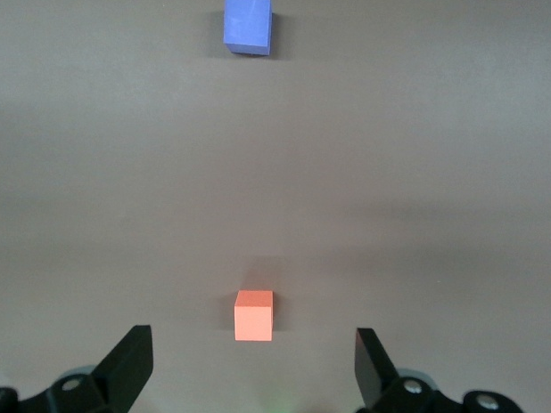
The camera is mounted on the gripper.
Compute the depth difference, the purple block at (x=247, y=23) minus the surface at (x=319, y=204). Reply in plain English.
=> Close to -12 cm.
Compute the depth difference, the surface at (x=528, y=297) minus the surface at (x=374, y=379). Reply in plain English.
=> Close to 48 cm.
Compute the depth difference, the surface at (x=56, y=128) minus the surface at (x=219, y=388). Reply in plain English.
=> Close to -11 cm.
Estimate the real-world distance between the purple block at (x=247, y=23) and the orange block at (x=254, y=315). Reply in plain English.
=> Best guess: 44 cm.
